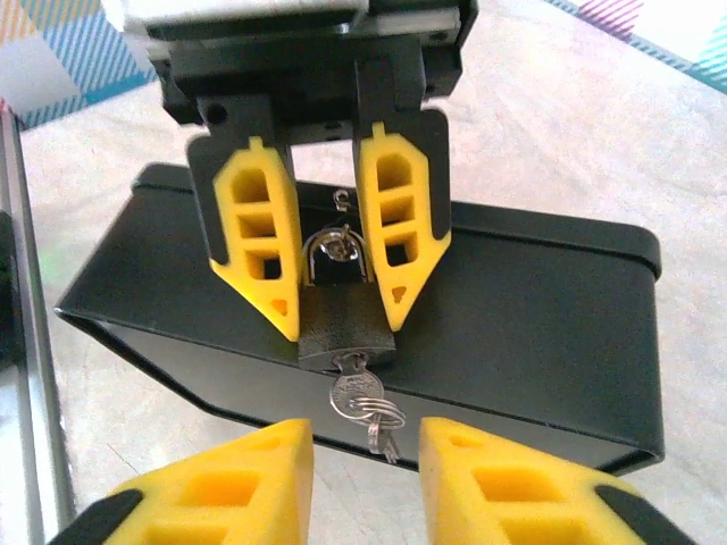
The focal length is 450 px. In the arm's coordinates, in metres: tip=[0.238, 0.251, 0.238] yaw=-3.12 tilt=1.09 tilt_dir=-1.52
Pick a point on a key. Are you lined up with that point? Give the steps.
Key: at (359, 391)
Where the gripper would land if lowered vertically: (387, 543)
Error right in the image ≈ -0.003 m
Error up in the image ≈ 0.027 m
Image right, in the arm's axes = (cos(yaw), sin(yaw)) = (cos(-3.12), sin(-3.12)) = (-1.000, -0.022)
Image up, in the arm's axes = (-sin(yaw), cos(yaw)) = (0.022, -1.000)
Move = error right × image right + error up × image up = -0.003 × (-1.000, -0.022) + 0.027 × (0.022, -1.000) = (0.004, -0.027) m
Goal = tip + move = (0.238, 0.251) + (0.004, -0.027) = (0.242, 0.224) m
Length of the move = √(0.004² + (-0.027)²) = 0.027 m
Lined up (within 0.02 m)? 0.027 ≥ 0.02, so no
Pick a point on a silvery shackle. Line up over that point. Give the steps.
Silvery shackle: at (308, 252)
Where the gripper would land if lowered vertically: (387, 543)
Error right in the image ≈ -0.021 m
Error up in the image ≈ 0.078 m
Image right, in the arm's axes = (cos(yaw), sin(yaw)) = (cos(-3.12), sin(-3.12)) = (-1.000, -0.022)
Image up, in the arm's axes = (-sin(yaw), cos(yaw)) = (0.022, -1.000)
Move = error right × image right + error up × image up = -0.021 × (-1.000, -0.022) + 0.078 × (0.022, -1.000) = (0.023, -0.078) m
Goal = tip + move = (0.238, 0.251) + (0.023, -0.078) = (0.261, 0.173) m
Length of the move = √(0.023² + (-0.078)²) = 0.081 m
Already lined up (within 0.02 m)? 0.081 ≥ 0.02, so no
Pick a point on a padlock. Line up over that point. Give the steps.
Padlock: at (347, 325)
Where the gripper would land if lowered vertically: (387, 543)
Error right in the image ≈ -0.007 m
Error up in the image ≈ 0.046 m
Image right, in the arm's axes = (cos(yaw), sin(yaw)) = (cos(-3.12), sin(-3.12)) = (-1.000, -0.022)
Image up, in the arm's axes = (-sin(yaw), cos(yaw)) = (0.022, -1.000)
Move = error right × image right + error up × image up = -0.007 × (-1.000, -0.022) + 0.046 × (0.022, -1.000) = (0.008, -0.046) m
Goal = tip + move = (0.238, 0.251) + (0.008, -0.046) = (0.246, 0.205) m
Length of the move = √(0.008² + (-0.046)²) = 0.047 m
Already lined up (within 0.02 m)? 0.047 ≥ 0.02, so no
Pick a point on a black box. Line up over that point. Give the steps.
Black box: at (546, 307)
Where the gripper would land if lowered vertically: (387, 543)
Error right in the image ≈ 0.064 m
Error up in the image ≈ 0.058 m
Image right, in the arm's axes = (cos(yaw), sin(yaw)) = (cos(-3.12), sin(-3.12)) = (-1.000, -0.022)
Image up, in the arm's axes = (-sin(yaw), cos(yaw)) = (0.022, -1.000)
Move = error right × image right + error up × image up = 0.064 × (-1.000, -0.022) + 0.058 × (0.022, -1.000) = (-0.063, -0.059) m
Goal = tip + move = (0.238, 0.251) + (-0.063, -0.059) = (0.175, 0.192) m
Length of the move = √((-0.063)² + (-0.059)²) = 0.086 m
Already lined up (within 0.02 m)? 0.086 ≥ 0.02, so no
